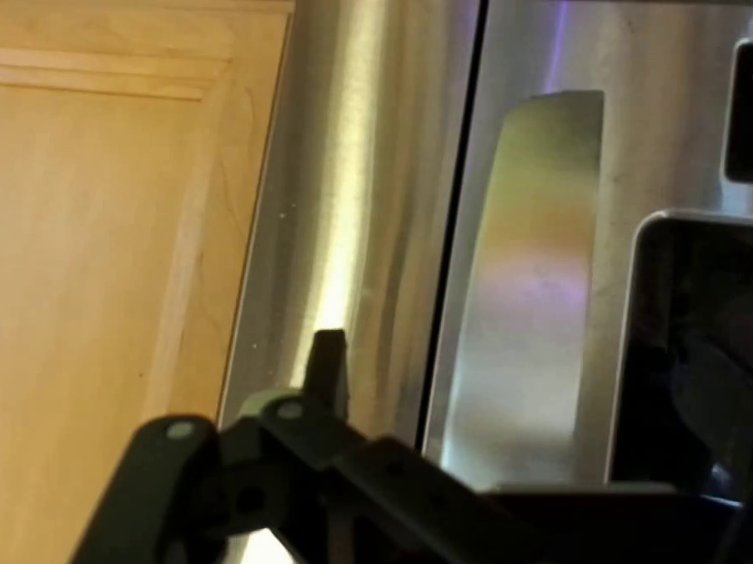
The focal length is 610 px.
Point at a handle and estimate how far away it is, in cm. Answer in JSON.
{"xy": [529, 284], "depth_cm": 18.3}
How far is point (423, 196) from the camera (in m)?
0.221
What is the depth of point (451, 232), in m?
0.215
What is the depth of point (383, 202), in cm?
22.5
